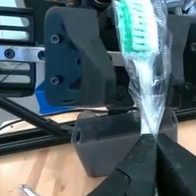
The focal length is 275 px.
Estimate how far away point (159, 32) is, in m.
0.11
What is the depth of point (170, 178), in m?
0.08
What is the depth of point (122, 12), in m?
0.11
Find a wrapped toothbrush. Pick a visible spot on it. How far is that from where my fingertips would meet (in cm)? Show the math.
Where the fingertips would meet: pixel (152, 144), depth: about 10.9 cm
Wrapped toothbrush: pixel (139, 45), depth: about 10.7 cm
Ahead = object depth - fingertip depth = 10.7 - 10.9 = -0.2 cm
Right of the fingertips: about -0.5 cm
Down from the fingertips: about -3.9 cm
Straight-line distance = sqrt(ahead^2 + right^2 + down^2) = sqrt((-0.2)^2 + (-0.5)^2 + (-3.9)^2) = 3.9 cm
